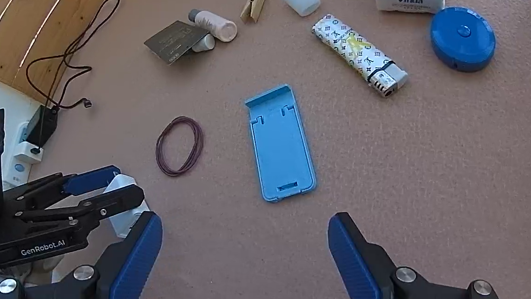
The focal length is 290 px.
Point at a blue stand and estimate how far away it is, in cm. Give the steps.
Pixel: (281, 143)
Edges: (253, 150), (306, 136)
Size in pixels = √((306 - 253)² + (150 - 136)²) = 55 px
Actual size ≈ 3.8 cm
Depth = focal length · actual size / size in pixels = 290 · 3.8 / 55 = 20.0 cm
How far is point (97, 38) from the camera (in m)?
0.45
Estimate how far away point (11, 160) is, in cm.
39.6
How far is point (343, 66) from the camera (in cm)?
19.1
